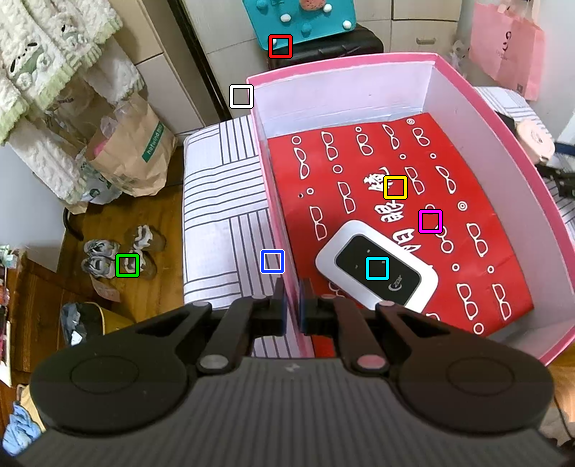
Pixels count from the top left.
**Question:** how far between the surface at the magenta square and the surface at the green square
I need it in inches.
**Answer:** As the crow flies, the surface at the magenta square to the surface at the green square is 44.0 inches.

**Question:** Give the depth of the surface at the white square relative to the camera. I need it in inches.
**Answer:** The distance from the camera to the surface at the white square comes out to 38.8 inches.

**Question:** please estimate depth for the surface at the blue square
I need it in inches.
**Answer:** The z-distance from the camera to the surface at the blue square is 10.4 inches.

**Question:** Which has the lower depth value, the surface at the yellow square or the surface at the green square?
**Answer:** Of the surface at the yellow square and the surface at the green square, the shallower in depth is the surface at the yellow square.

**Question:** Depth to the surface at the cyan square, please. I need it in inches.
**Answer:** The range from the camera to the surface at the cyan square is 8.6 inches.

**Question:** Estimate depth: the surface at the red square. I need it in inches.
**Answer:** The distance between the lens and the surface at the red square is 26.1 inches.

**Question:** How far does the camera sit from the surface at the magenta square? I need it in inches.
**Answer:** In camera coordinates, the surface at the magenta square has a depth of 9.2 inches.

